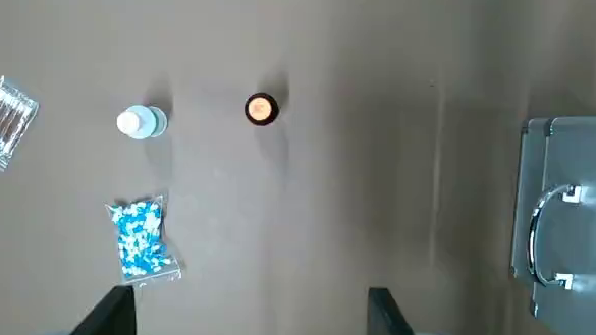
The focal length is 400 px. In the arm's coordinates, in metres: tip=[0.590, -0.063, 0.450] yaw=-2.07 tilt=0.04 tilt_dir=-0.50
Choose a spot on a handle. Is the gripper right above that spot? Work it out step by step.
Handle: pixel (571, 192)
Spot straight below the gripper: (274, 171)
Gap right in the image ≈ 0.320 m
Gap up in the image ≈ -0.004 m
Image right, in the arm's axes = (cos(yaw), sin(yaw)) = (cos(-2.07), sin(-2.07)) = (-0.479, -0.878)
Image up, in the arm's axes = (-sin(yaw), cos(yaw)) = (0.878, -0.479)
Move = gap right · image right + gap up · image up = 0.320 · (-0.479, -0.878) + (-0.004) · (0.878, -0.479) = (-0.157, -0.279) m
Target = tip + move = (0.590, -0.063) + (-0.157, -0.279) = (0.433, -0.342) m
Distance to move = √((-0.157)² + (-0.279)²) = 0.320 m
Lined up (within 0.02 m)? 0.320 ≥ 0.02, so no
